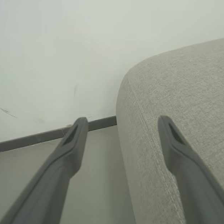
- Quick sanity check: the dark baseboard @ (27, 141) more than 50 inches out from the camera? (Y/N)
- N
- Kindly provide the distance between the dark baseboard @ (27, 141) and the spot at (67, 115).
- 8.7 inches
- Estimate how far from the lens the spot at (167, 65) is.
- 11.7 inches
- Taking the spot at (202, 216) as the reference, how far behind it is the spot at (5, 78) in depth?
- 22.3 inches
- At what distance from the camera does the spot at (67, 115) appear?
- 28.6 inches
